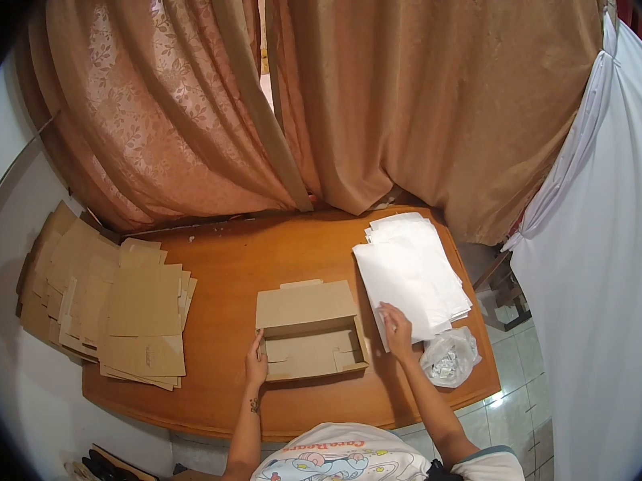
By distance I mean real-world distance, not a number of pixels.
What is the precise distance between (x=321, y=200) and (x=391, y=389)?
28.67 inches

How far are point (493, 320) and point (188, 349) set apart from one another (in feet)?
5.723

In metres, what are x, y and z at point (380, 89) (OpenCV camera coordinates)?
(0.141, -0.377, 0.523)

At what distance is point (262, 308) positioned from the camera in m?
0.658

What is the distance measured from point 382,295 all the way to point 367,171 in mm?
397

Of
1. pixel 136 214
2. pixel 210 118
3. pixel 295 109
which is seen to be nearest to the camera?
pixel 210 118

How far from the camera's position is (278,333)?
626 mm

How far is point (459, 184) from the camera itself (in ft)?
2.439

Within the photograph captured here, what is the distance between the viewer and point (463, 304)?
0.681 meters

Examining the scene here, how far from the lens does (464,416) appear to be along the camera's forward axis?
100.0cm

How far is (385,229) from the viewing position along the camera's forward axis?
2.835 ft

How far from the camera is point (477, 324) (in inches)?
26.35

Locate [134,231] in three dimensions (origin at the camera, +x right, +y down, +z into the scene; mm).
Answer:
(-876, -42, 920)

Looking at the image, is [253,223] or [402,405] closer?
[402,405]

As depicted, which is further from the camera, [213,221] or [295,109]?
[213,221]

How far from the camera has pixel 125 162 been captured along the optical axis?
53.3 centimetres

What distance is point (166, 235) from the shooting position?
35.32 inches

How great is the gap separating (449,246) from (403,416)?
618 millimetres

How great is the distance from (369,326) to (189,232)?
780 mm

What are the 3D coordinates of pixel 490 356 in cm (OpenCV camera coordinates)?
(53.4, 37.5, 59.0)

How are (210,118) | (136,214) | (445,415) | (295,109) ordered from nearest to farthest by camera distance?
1. (445,415)
2. (210,118)
3. (295,109)
4. (136,214)

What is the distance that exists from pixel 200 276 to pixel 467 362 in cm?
89.2

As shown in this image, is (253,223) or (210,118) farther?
(253,223)
